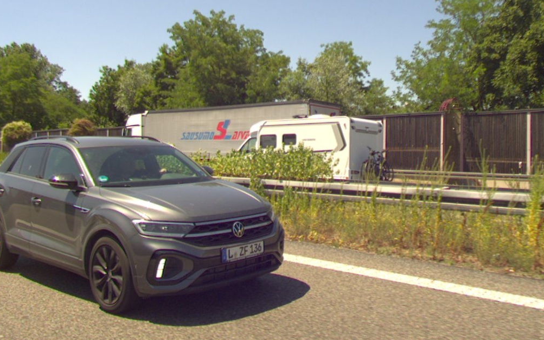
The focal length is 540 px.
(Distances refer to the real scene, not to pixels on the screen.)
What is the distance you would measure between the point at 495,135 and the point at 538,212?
23.0 metres

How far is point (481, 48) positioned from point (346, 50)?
21.8 meters

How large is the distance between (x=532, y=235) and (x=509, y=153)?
2239 centimetres

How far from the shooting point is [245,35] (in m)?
48.5

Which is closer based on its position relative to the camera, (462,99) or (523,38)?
(523,38)

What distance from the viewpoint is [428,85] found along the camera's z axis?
1246 inches

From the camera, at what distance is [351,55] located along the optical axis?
46876 mm

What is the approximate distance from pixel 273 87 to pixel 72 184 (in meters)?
35.5

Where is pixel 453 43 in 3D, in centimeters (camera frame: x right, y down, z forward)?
(1139, -769, 3314)

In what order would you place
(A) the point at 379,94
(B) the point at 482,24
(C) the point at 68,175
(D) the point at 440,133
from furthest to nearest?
1. (A) the point at 379,94
2. (B) the point at 482,24
3. (D) the point at 440,133
4. (C) the point at 68,175

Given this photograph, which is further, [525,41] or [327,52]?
[327,52]

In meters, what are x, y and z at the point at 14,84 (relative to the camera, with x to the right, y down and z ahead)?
(-35.31, -11.42, 75.18)

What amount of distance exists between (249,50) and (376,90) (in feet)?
39.2

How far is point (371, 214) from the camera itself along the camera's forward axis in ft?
27.9

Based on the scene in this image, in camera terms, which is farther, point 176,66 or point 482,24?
point 176,66

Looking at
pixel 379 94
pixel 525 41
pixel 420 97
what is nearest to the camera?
pixel 525 41

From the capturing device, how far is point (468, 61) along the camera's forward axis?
31.4 m

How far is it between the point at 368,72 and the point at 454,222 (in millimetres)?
41742

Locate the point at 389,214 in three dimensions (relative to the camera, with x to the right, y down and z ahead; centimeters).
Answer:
(170, 62, 778)

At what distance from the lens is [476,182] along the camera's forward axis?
8.32 meters

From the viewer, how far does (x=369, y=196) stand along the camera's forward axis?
8.95m

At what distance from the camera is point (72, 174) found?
8.02 meters

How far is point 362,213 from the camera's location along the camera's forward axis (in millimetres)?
8691
